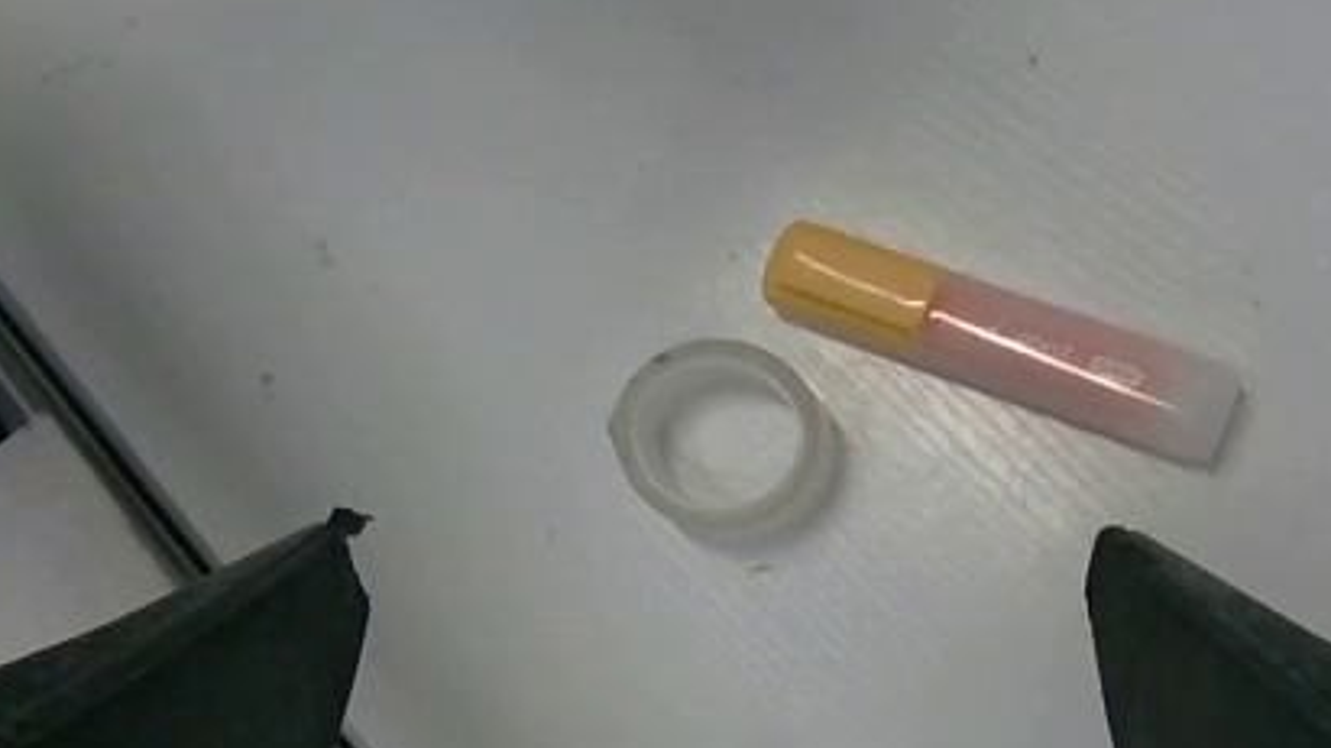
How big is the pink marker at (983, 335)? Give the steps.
Real size ≈ 11.7 cm
Opposite edges: (769, 259), (1230, 423)
Apparent size = √((1230 − 769)² + (423 − 259)²) = 489 px
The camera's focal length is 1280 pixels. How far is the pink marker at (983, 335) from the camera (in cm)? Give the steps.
Depth = focal length × real size ÷ apparent size = 1280 × 11.7 ÷ 489 = 30.6 cm
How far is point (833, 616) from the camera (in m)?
0.311
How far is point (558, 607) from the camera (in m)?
0.331
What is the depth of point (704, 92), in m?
0.350
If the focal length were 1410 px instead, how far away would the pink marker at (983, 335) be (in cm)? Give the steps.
Depth = focal length × real size ÷ apparent size = 1410 × 11.7 ÷ 489 = 33.7 cm
